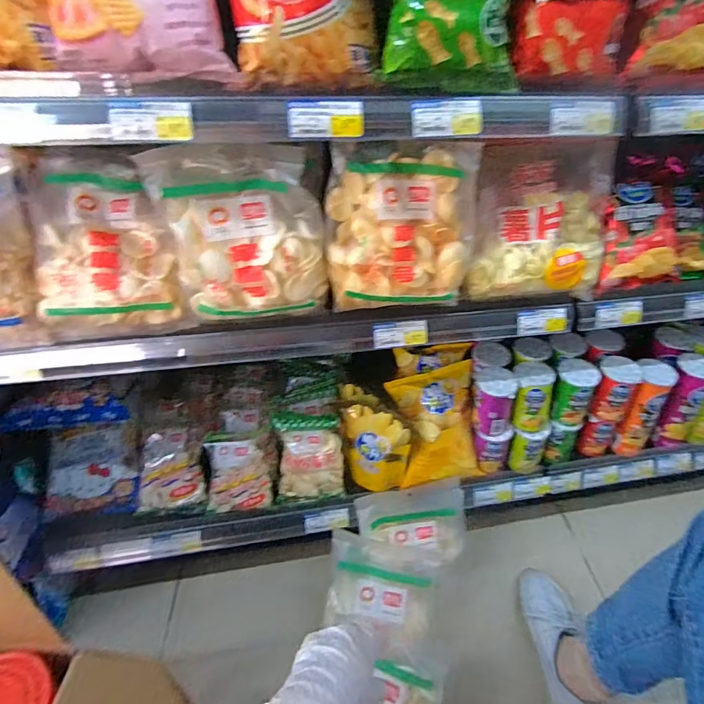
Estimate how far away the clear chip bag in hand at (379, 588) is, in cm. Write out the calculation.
Opposite edges: (330, 576), (432, 610)
True size ~ 16.9 cm
Size in pixels = sqrt((432 - 330)**2 + (610 - 576)**2) = 108 px
Focal length ~ 440 px
Distance from the camera = focal length * true size / size in pixels = 440 * 16.9 / 108 = 68.9 cm
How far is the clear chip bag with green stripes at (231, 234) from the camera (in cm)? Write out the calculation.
Opposite edges: (139, 173), (317, 173)
True size ~ 22.3 cm
Size in pixels = 317 - 139 = 178 px
Distance from the camera = focal length * true size / size in pixels = 440 * 22.3 / 178 = 55.1 cm
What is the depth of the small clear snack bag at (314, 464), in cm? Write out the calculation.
Opposite edges: (304, 414), (304, 503)
True size ~ 15.9 cm
Size in pixels = 503 - 414 = 89 px
Distance from the camera = focal length * true size / size in pixels = 440 * 15.9 / 89 = 78.6 cm
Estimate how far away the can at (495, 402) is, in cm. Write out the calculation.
Opposite edges: (494, 368), (494, 436)
True size ~ 12.4 cm
Size in pixels = 436 - 368 = 68 px
Distance from the camera = focal length * true size / size in pixels = 440 * 12.4 / 68 = 80.2 cm
